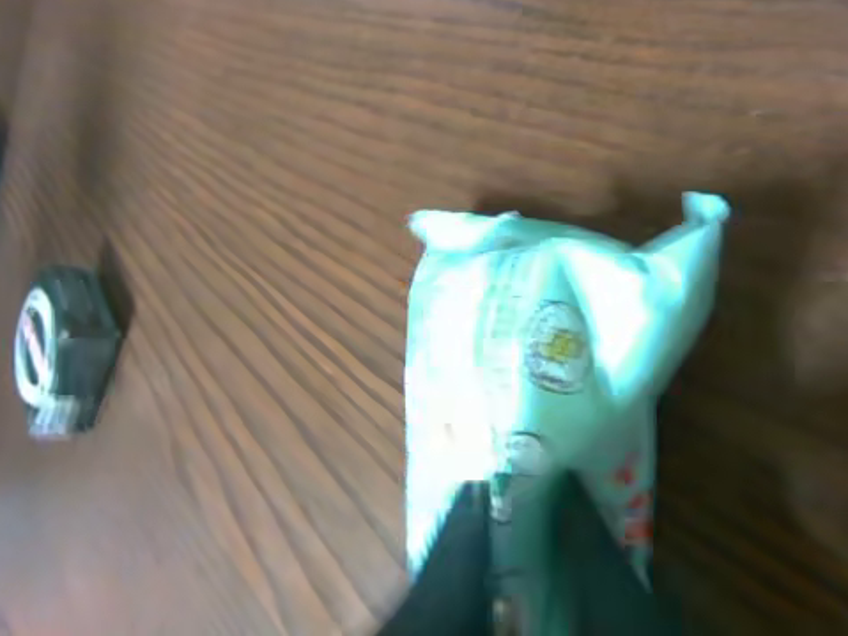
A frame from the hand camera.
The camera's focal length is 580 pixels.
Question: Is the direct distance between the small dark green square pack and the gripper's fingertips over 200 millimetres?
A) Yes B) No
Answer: A)

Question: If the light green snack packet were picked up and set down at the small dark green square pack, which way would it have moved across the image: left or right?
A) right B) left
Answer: B)

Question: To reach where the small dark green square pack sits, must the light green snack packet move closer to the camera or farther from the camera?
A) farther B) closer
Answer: A)

